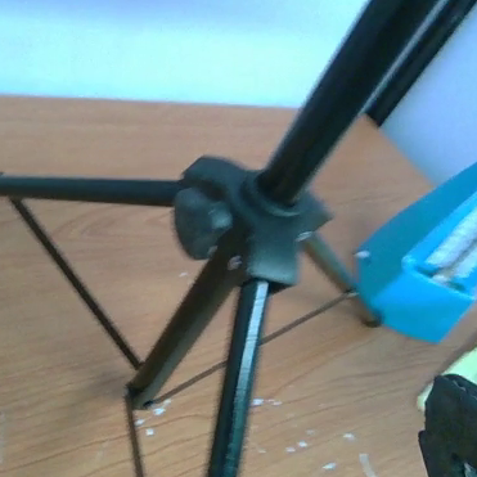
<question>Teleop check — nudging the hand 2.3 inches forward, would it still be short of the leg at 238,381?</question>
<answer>Yep.</answer>
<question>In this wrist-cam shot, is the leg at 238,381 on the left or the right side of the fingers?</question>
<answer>right</answer>
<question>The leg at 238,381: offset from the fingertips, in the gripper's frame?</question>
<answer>0.7 inches right, then 2.4 inches down, then 3.0 inches forward.</answer>
